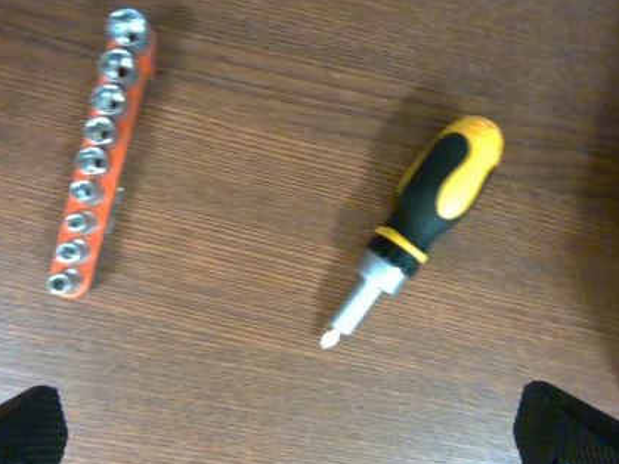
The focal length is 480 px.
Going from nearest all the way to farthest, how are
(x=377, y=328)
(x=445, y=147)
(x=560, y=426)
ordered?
(x=560, y=426) → (x=445, y=147) → (x=377, y=328)

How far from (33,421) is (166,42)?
0.585 feet

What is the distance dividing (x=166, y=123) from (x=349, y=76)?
86 mm

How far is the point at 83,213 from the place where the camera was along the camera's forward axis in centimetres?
19.1

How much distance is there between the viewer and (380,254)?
0.201m

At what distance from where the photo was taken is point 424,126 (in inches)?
8.97

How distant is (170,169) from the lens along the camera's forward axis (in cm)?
21.2

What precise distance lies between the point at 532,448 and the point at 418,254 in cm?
11.5

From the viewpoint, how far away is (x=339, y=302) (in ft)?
0.721

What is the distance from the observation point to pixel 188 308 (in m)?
0.211

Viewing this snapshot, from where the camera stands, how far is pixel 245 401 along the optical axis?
0.213 m

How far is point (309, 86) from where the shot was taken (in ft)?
0.727

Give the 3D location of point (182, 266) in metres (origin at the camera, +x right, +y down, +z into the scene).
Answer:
(-0.057, 0.015, 0.212)

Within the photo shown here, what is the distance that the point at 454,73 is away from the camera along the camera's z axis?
0.231 metres

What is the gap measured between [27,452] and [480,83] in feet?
0.749

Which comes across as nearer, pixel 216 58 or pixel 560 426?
pixel 560 426

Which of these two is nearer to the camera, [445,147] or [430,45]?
[445,147]

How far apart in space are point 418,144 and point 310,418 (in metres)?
0.136

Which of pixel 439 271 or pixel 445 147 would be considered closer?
pixel 445 147

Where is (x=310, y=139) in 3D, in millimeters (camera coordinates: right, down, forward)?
(1, -42, 221)

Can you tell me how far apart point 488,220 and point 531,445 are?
152mm

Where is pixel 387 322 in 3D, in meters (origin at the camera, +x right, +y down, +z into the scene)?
(0.036, 0.042, 0.222)

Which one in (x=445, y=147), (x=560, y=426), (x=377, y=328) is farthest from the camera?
(x=377, y=328)
